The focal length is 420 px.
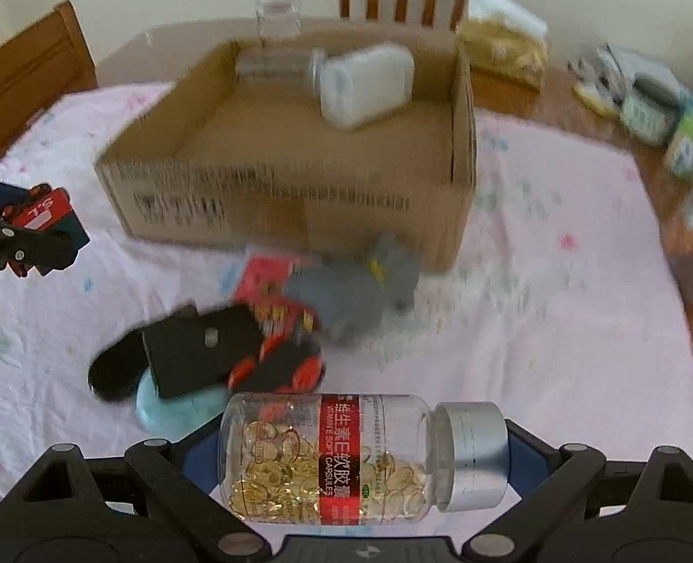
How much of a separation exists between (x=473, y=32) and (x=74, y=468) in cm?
60.7

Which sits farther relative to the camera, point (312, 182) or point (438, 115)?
point (438, 115)

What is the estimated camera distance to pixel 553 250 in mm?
306

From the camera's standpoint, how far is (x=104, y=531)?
0.050 metres

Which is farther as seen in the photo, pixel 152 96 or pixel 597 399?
pixel 152 96

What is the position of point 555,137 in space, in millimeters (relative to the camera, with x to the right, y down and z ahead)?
(228, -164, 413)

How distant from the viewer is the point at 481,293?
27.9 centimetres

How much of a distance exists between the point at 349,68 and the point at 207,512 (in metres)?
0.348

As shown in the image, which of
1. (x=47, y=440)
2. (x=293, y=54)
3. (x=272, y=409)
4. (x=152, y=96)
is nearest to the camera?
(x=272, y=409)

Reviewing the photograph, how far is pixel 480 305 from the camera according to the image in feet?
0.894

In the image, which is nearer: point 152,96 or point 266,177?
point 266,177

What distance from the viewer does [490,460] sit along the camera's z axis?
0.348 ft

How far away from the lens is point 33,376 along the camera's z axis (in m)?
0.233

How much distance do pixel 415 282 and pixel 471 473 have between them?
0.511 feet

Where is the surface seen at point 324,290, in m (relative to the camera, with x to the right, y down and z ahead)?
(-0.012, 0.005, 0.233)

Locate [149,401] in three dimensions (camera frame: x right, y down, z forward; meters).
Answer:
(-0.108, 0.062, 0.207)

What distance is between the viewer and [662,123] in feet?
1.322

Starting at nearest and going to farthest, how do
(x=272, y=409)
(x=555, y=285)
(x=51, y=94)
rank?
(x=272, y=409) < (x=555, y=285) < (x=51, y=94)

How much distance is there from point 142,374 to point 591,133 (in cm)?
52.2

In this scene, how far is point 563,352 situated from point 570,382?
22 mm

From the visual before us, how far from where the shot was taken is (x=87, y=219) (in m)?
0.321

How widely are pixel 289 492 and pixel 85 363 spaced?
0.214 meters

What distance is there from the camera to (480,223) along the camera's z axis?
0.320 m
